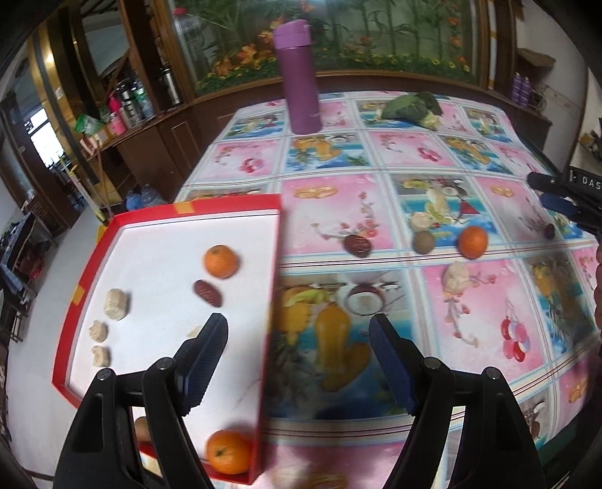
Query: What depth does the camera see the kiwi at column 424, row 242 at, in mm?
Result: Around 197 mm.
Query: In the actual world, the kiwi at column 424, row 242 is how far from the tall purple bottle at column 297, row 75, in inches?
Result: My estimate is 13.2 in.
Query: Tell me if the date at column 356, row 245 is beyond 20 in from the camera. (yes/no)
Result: no
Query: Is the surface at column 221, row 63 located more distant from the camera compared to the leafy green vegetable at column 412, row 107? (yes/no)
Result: yes
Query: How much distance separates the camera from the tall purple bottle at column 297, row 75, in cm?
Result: Depth: 30.9 cm.
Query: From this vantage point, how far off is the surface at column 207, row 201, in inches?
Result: Somewhere near 9.9 in.
